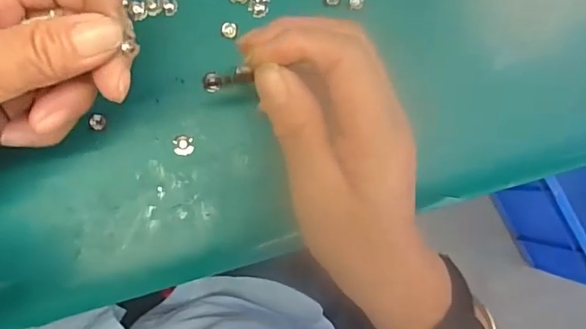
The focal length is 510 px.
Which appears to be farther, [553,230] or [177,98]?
[553,230]

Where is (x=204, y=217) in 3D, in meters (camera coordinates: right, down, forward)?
(-0.046, 0.028, 0.270)

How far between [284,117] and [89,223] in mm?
121

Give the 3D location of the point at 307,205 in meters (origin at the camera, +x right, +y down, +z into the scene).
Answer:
(0.006, 0.017, 0.215)

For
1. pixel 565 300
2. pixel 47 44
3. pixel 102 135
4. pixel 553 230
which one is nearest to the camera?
pixel 47 44

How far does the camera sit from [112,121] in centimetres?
26.8

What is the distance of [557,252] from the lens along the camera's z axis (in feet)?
3.103

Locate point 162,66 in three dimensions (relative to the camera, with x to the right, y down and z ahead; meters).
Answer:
(-0.069, -0.052, 0.274)

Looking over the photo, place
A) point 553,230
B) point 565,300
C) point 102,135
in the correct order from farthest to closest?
point 565,300 → point 553,230 → point 102,135

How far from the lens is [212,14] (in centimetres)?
27.8

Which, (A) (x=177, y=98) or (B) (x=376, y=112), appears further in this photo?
(A) (x=177, y=98)

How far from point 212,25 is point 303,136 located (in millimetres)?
104

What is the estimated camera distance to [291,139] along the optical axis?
0.697 feet

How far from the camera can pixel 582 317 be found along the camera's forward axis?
1.073m

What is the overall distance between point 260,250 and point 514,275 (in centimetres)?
93.0

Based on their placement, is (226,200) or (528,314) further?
(528,314)

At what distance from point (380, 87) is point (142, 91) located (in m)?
0.132

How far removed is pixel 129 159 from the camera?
0.878 ft

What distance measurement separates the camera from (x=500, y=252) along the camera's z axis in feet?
3.444

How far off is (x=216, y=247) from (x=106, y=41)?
125mm

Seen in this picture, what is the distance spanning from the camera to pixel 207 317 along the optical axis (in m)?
0.430

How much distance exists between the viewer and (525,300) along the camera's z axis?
1.060m

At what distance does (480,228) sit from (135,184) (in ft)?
2.875
